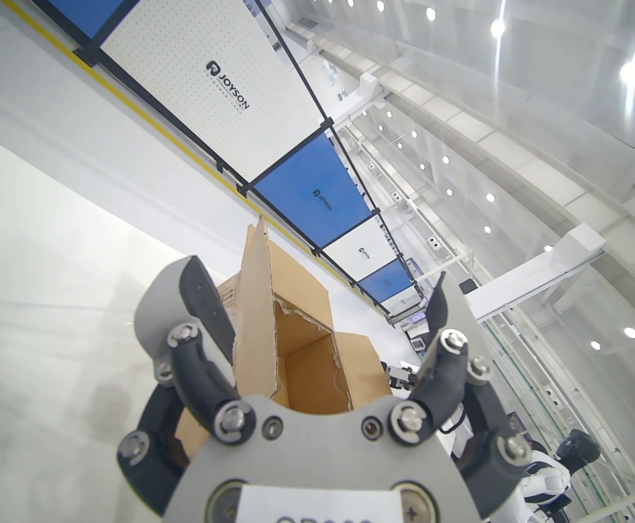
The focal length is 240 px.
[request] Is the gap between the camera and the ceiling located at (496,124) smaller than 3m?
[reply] nope
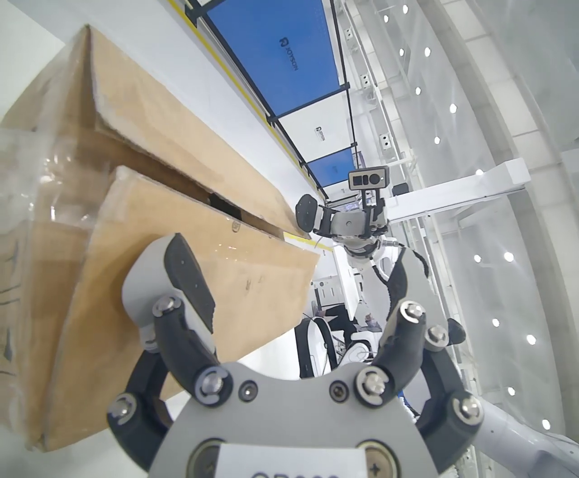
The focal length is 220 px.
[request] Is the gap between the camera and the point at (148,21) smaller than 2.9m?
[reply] yep
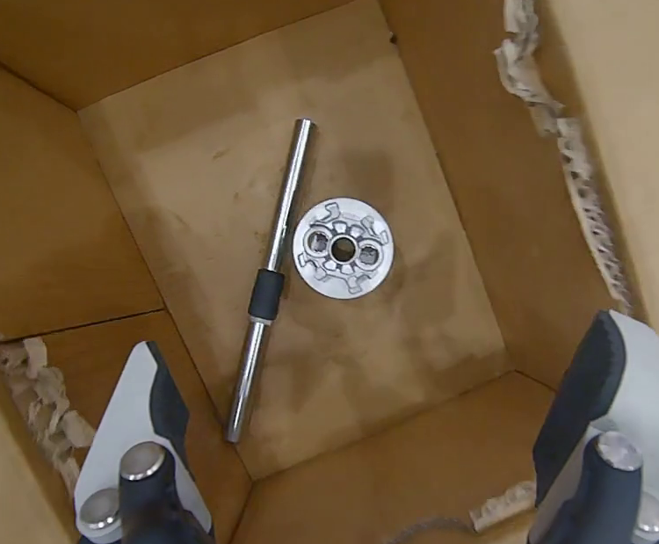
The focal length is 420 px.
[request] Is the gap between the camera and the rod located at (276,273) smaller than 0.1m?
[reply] nope
